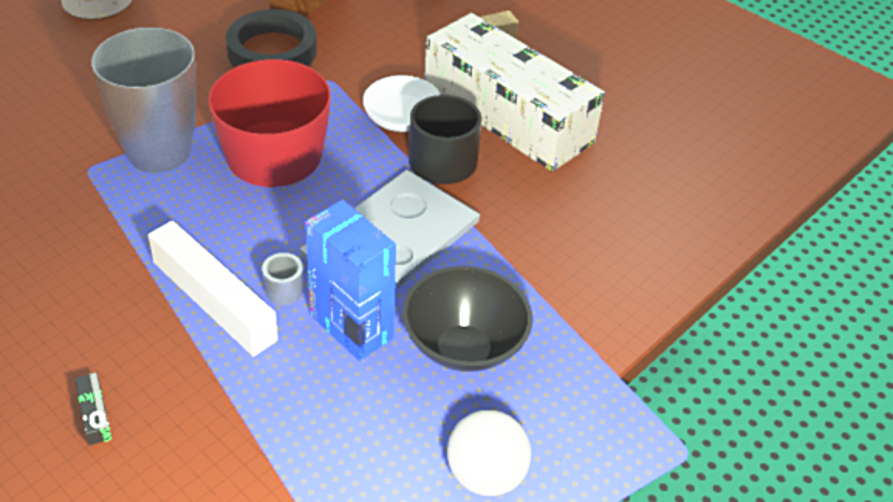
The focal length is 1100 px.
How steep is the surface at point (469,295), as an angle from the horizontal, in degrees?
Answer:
approximately 55°
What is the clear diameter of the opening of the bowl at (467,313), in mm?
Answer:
approximately 102 mm
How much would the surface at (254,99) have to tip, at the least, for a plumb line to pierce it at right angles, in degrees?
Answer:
approximately 81°
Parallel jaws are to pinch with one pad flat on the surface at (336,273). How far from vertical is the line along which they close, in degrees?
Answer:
approximately 90°
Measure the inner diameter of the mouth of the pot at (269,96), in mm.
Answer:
approximately 117 mm
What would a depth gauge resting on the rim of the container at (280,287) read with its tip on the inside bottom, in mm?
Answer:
approximately 27 mm
